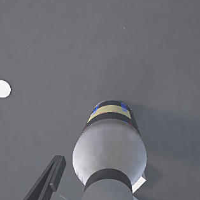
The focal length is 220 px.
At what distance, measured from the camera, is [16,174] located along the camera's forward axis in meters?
0.339

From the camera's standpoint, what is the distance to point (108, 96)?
1.021 ft

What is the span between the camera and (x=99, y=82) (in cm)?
30.9

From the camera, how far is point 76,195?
33.9cm

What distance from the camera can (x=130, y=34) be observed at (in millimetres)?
296

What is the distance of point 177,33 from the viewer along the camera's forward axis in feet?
0.955

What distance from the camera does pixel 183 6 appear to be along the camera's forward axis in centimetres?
28.5

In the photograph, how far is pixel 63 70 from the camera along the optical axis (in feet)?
1.017

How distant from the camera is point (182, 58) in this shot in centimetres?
29.5
